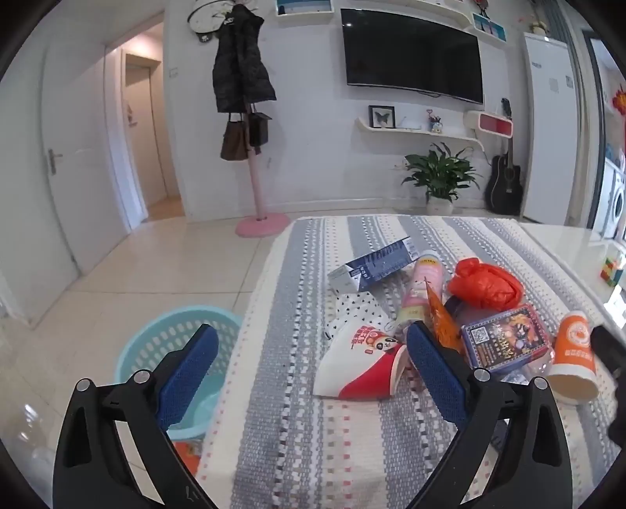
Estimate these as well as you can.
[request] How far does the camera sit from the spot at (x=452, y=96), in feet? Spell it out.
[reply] Four feet
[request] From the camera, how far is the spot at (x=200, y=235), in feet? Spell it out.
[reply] Five feet
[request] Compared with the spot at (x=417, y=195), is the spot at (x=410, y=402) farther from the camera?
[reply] Nope
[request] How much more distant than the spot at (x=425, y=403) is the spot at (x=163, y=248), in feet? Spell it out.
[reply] Four feet
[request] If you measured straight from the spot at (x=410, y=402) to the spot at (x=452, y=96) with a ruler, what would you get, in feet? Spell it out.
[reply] Six feet
